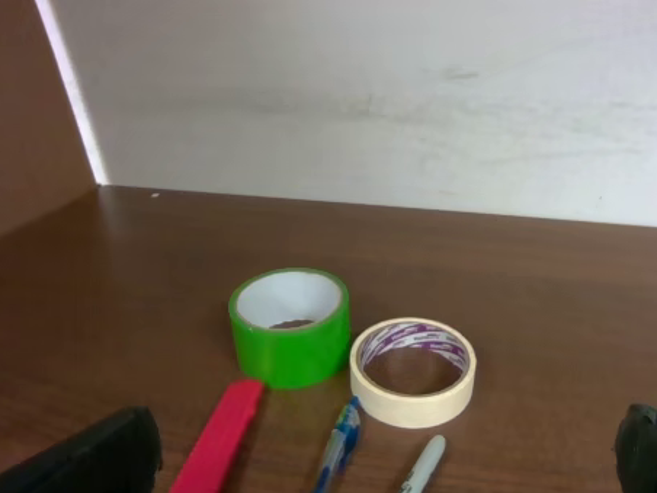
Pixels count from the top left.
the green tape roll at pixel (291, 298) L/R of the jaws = left
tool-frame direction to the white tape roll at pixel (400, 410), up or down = down
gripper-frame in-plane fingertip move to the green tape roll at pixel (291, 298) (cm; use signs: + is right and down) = -8.6, 13.2
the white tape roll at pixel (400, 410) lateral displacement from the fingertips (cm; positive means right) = 0.6
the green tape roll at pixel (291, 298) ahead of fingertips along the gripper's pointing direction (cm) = 27.5
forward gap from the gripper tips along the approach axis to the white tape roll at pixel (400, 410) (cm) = 16.1
